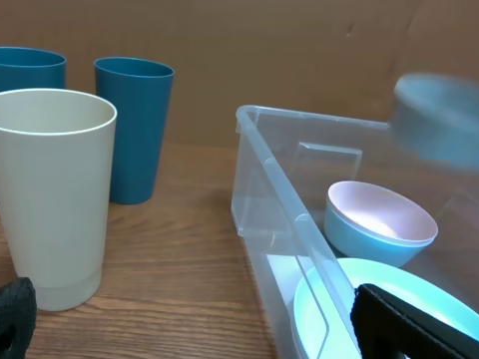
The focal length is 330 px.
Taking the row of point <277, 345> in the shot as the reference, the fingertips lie above it.
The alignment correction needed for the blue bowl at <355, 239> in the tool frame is 17.1 cm right and 13.8 cm down.
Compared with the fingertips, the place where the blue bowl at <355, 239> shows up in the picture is higher.
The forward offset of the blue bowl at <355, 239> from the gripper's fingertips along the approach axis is 21.3 cm.
